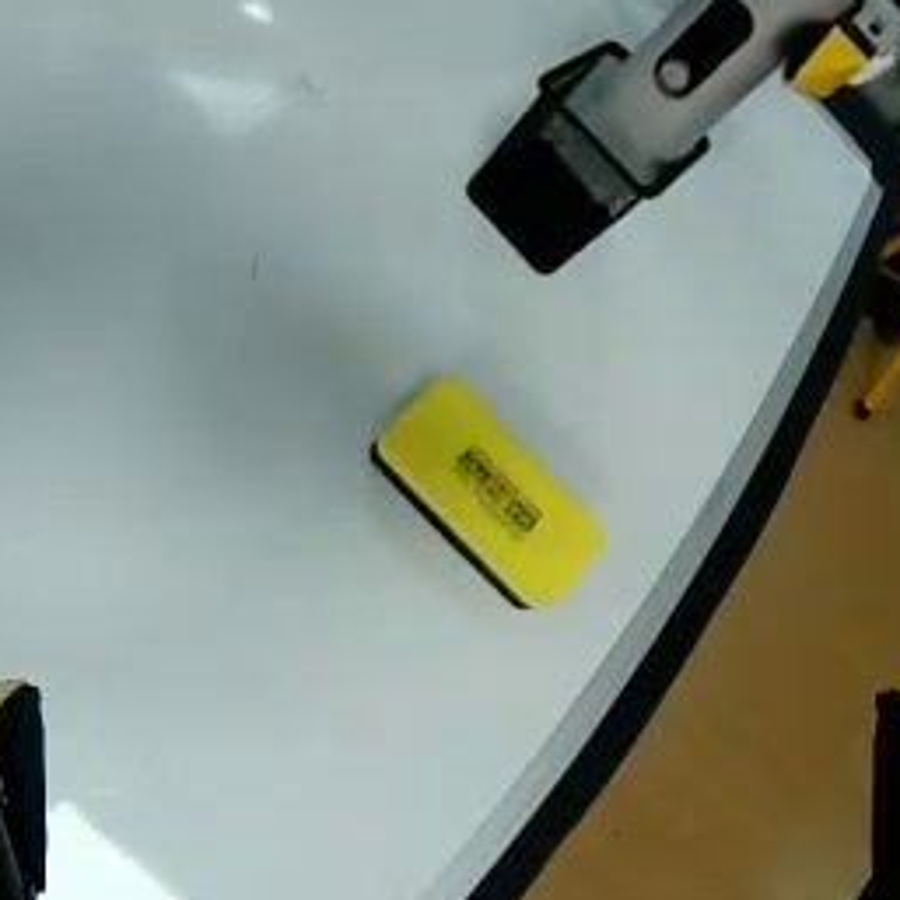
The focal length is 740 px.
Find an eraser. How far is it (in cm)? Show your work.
Position in the image: (495, 495)
Opposite edges: (403, 405), (576, 583)
Apparent size = √((576 − 403)² + (583 − 405)²) = 248 px
Real size ≈ 11.2 cm
Depth = focal length × real size / apparent size = 740 × 11.2 / 248 = 33.4 cm
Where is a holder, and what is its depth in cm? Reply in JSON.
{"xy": [548, 187], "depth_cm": 37.0}
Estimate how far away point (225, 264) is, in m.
0.34
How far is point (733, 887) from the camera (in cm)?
110.4
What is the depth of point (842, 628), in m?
1.41
